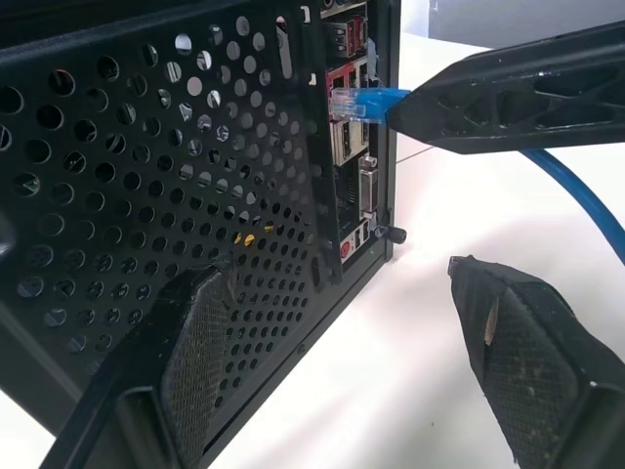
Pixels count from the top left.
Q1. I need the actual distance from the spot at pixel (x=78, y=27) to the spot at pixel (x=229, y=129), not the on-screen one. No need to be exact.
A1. 47 millimeters

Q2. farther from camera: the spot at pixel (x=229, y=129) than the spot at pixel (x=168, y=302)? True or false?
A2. true

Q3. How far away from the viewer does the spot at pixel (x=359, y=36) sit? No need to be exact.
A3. 161 millimeters

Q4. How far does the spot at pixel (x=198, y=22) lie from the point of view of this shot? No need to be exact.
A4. 100 millimeters

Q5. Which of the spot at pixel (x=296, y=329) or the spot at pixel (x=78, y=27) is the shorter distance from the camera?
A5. the spot at pixel (x=78, y=27)

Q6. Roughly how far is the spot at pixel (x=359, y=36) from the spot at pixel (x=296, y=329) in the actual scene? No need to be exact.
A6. 137 millimeters

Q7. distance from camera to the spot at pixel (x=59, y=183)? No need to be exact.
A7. 85 millimeters

